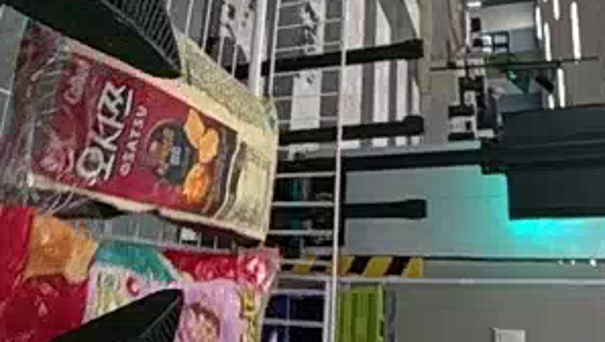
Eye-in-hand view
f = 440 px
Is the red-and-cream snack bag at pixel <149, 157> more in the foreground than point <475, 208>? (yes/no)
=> yes
